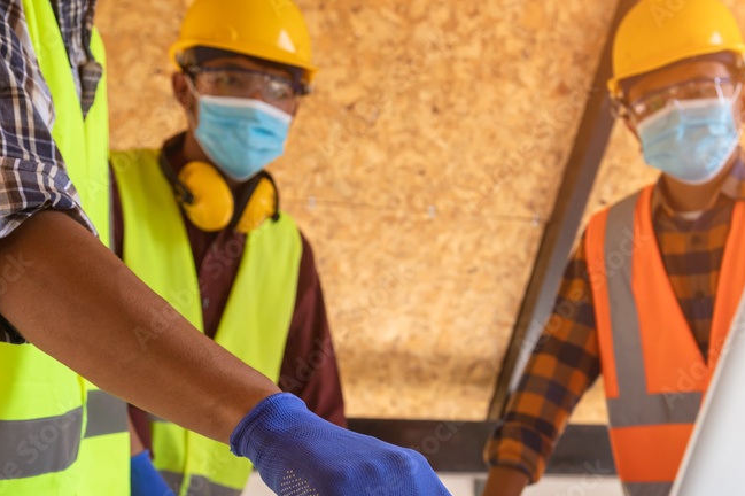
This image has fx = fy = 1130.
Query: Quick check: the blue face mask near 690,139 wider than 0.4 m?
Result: No
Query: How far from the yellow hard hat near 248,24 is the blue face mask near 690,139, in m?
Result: 0.74 m
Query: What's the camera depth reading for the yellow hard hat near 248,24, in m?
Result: 1.85 m
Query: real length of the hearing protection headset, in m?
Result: 0.21 m
